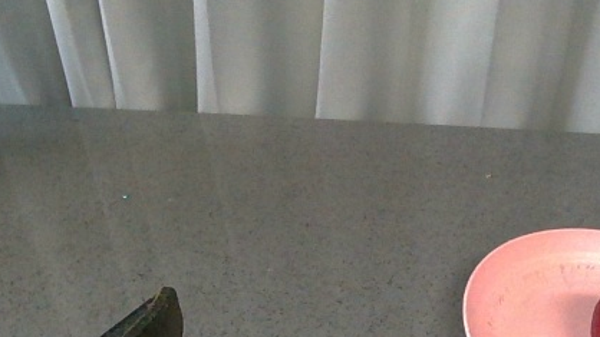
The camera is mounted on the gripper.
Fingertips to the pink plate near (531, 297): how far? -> 37.8 cm.
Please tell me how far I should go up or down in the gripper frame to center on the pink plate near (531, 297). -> Down: 22.8 cm.
